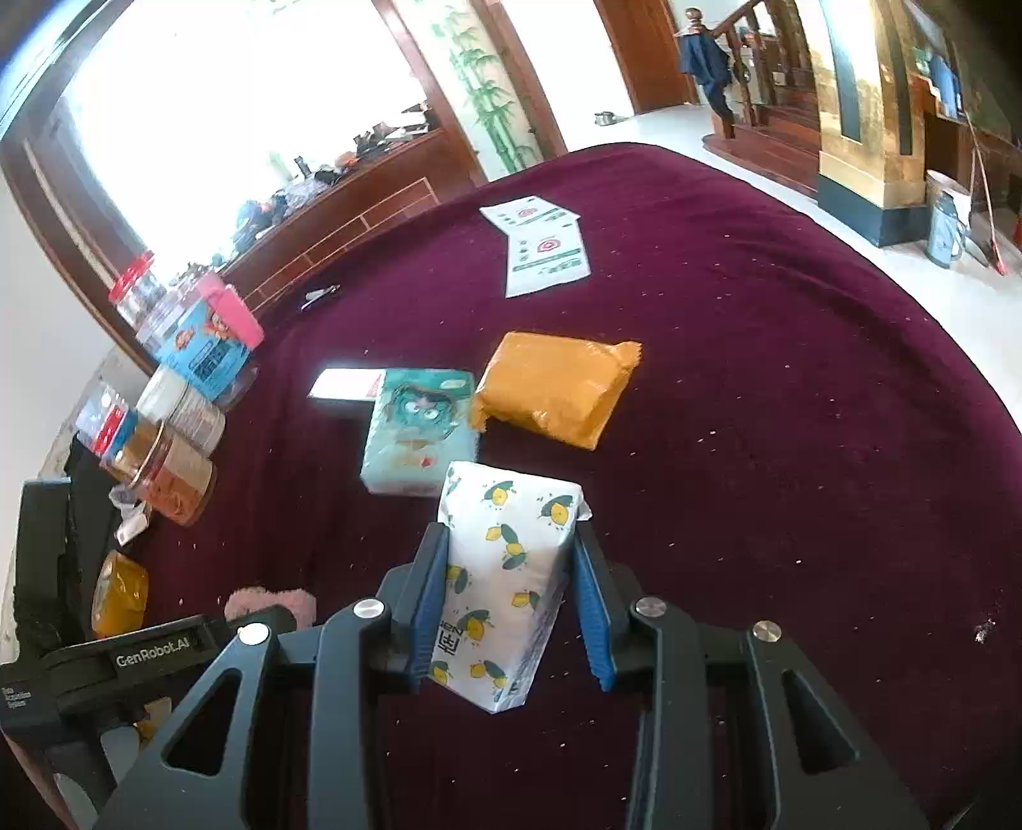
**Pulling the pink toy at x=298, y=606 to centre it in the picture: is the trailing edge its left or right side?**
Left.

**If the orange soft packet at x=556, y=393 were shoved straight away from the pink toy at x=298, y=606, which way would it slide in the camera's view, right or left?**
Right.

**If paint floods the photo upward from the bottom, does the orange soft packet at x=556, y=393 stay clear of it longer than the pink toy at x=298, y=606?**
Yes.

